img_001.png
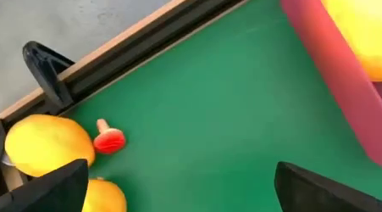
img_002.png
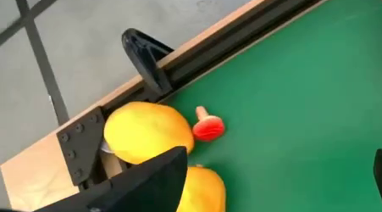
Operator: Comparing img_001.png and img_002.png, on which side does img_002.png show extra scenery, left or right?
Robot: Left.
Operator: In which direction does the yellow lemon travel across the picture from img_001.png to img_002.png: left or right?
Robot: Right.
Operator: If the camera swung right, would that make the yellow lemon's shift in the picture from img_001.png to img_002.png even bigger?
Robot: No.
